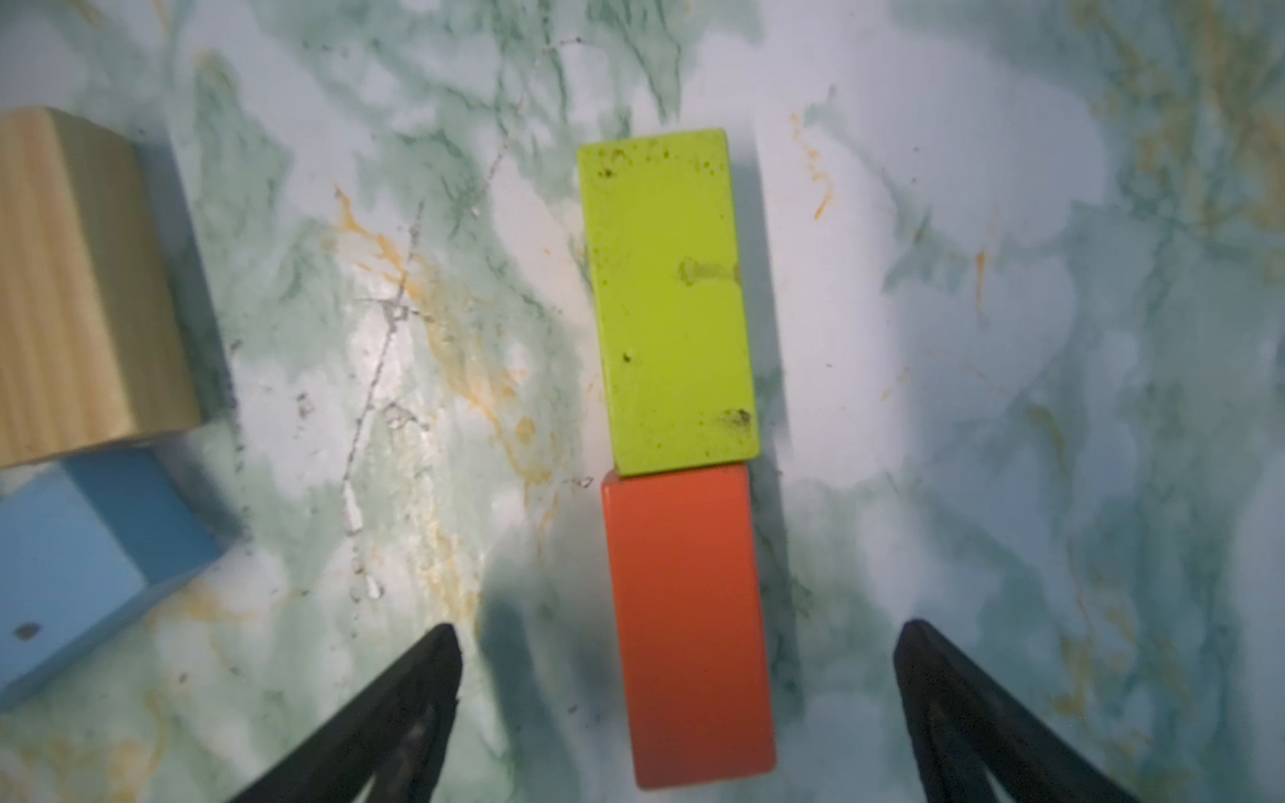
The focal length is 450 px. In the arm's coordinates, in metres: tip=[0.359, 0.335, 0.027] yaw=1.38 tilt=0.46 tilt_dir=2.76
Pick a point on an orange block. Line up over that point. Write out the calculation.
Orange block: at (687, 624)
Where the gripper would land: (669, 648)
Offset right in the image: about 0.002 m
Offset up in the image: about 0.009 m
Image right, in the arm's axes = (cos(yaw), sin(yaw)) = (cos(1.38), sin(1.38)) = (0.190, 0.982)
Image up, in the arm's axes = (-sin(yaw), cos(yaw)) = (-0.982, 0.190)
Move = offset right * image right + offset up * image up = 0.002 * (0.190, 0.982) + 0.009 * (-0.982, 0.190) = (-0.008, 0.004) m
New position = tip + move = (0.359, 0.335) + (-0.008, 0.004) = (0.351, 0.339) m
Length of the move = sqrt((-0.008)^2 + 0.004^2) = 0.009 m
Lined up before the move (within 0.02 m)? 0.009 < 0.02, so yes
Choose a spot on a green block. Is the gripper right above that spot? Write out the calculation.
Green block: at (671, 298)
Where the gripper would land: (669, 648)
Offset right in the image: about -0.001 m
Offset up in the image: about 0.068 m
Image right, in the arm's axes = (cos(yaw), sin(yaw)) = (cos(1.38), sin(1.38)) = (0.190, 0.982)
Image up, in the arm's axes = (-sin(yaw), cos(yaw)) = (-0.982, 0.190)
Move = offset right * image right + offset up * image up = -0.001 * (0.190, 0.982) + 0.068 * (-0.982, 0.190) = (-0.067, 0.012) m
New position = tip + move = (0.359, 0.335) + (-0.067, 0.012) = (0.292, 0.347) m
Length of the move = sqrt((-0.067)^2 + 0.012^2) = 0.068 m
Lined up (within 0.02 m)? 0.068 >= 0.02, so no
